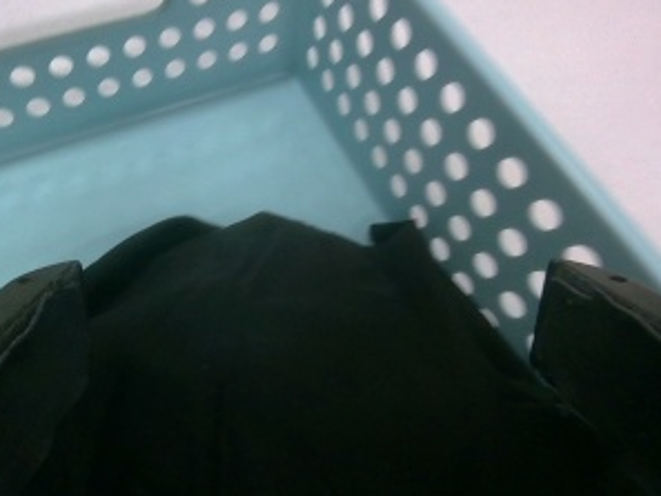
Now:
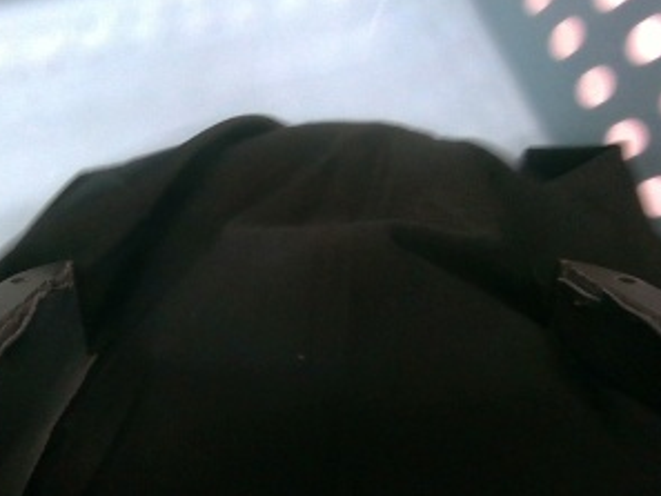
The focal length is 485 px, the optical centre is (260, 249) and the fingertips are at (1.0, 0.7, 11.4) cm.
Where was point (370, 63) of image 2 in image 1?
[266, 177]
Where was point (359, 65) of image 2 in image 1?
[259, 180]
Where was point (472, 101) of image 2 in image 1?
[335, 195]
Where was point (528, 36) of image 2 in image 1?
[361, 154]
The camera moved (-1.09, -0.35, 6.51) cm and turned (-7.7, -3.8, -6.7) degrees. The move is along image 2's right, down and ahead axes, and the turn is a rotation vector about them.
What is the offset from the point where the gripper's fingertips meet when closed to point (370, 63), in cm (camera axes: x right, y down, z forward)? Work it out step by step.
Match in image 1: (266, 177)
Lens distortion: small
With the camera's turn undone = (266, 177) rotated by (7.7, 3.8, 6.7) degrees = (311, 112)
Disparity in x = 311 - 370 = -59 px
Pixels from centre = 311 - 260 = 51 px
Depth = (focal length × move right - pixels from centre × move ahead) / disparity = (485 × (-1.09) - 51 × 6.51) / (-59) = (-528.65 - 332.01) / (-59) = -860.66 / (-59) = 14.6 cm
Right of the camera = (x - centre x) × depth / focal length = (370 - 260) × 14.6 / 485 = 3.3 cm
Down from the camera = (y - centre y) × depth / focal length = (63 - 249) × 14.6 / 485 = -5.6 cm
From the fingertips = (right, down, depth) - fingertips = (3.3, -5.6, 14.6) - (1.0, 0.7, 11.4) = (2.3, -6.3, 3.2) cm
Would closing now pinch that exact spot? no
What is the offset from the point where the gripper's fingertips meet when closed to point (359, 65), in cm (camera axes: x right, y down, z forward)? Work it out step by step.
Match in image 1: (259, 180)
Lens distortion: small
With the camera's turn undone = (259, 180) rotated by (7.7, 3.8, 6.7) degrees = (304, 114)
Disparity in x = 304 - 359 = -55 px
Pixels from centre = 304 - 260 = 44 px
Depth = (focal length × move right - pixels from centre × move ahead) / disparity = (485 × (-1.09) - 44 × 6.51) / (-55) = (-528.65 - 286.44) / (-55) = -815.09 / (-55) = 14.8 cm
Right of the camera = (x - centre x) × depth / focal length = (359 - 260) × 14.8 / 485 = 3.0 cm
Down from the camera = (y - centre y) × depth / focal length = (65 - 249) × 14.8 / 485 = -5.6 cm
From the fingertips = (right, down, depth) - fingertips = (3.0, -5.6, 14.8) - (1.0, 0.7, 11.4) = (2.0, -6.3, 3.4) cm
Would closing now pinch that exact spot? no
